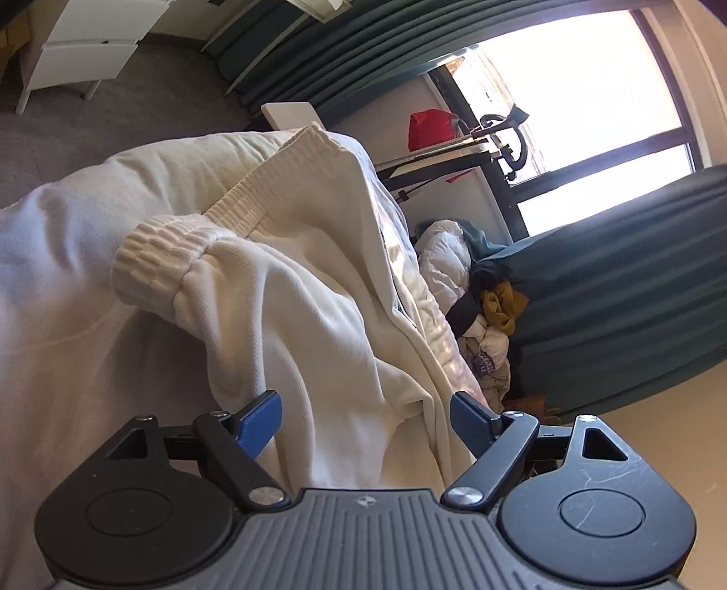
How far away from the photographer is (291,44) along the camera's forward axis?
123.1cm

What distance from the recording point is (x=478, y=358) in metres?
1.350

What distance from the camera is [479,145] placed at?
1099 millimetres

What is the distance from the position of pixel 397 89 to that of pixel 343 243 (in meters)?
1.468

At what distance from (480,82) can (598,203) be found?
3.057ft

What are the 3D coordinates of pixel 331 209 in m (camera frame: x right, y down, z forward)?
(-0.039, -0.116, 0.351)

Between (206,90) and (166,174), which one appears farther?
(206,90)

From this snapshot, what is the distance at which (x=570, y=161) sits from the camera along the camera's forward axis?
4.915ft

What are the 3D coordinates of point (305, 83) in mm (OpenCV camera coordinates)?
(-307, -1159, 1363)

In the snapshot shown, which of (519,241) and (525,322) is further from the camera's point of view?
(525,322)

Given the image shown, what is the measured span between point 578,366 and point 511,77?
176.4 centimetres

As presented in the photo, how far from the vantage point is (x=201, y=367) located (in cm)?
20.4

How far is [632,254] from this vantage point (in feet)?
4.594

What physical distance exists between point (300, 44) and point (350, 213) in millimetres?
1556

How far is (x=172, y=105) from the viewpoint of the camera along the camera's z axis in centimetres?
100.9

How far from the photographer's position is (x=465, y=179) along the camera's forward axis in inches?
60.99

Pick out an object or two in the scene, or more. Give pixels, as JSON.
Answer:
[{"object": "cream zip-up sweatshirt", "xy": [290, 290]}, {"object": "drying rack", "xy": [454, 159]}]

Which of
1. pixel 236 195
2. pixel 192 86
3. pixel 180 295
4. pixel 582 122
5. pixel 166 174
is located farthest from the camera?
pixel 582 122
